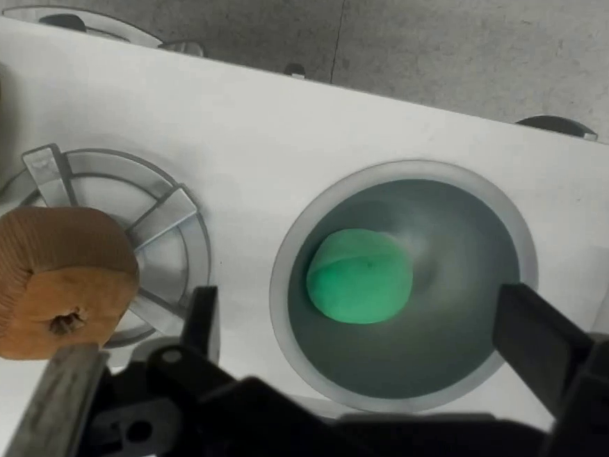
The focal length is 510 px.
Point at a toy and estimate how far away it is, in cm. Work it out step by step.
Position in the image: (361, 277)
Edges: (306, 273), (412, 280)
Span in pixels = sqrt((412 - 306)**2 + (280 - 273)**2) = 106 px
Actual span ~ 6.6 cm
Distance = focal length * actual span / span in pixels = 510 * 6.6 / 106 = 31.8 cm
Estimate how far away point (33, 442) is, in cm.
8.8
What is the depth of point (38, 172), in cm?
26.4
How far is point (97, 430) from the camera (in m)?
0.102
